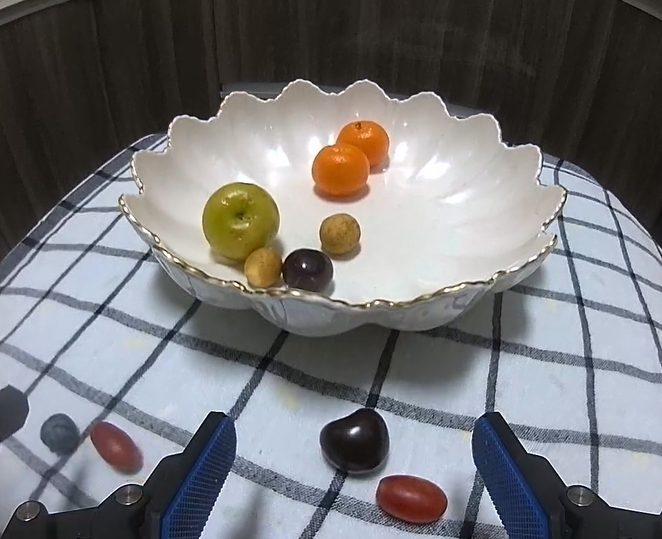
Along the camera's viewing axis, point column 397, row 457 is 0.153 m out.
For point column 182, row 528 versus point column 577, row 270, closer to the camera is point column 182, row 528.
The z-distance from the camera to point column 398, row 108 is 0.332 m.
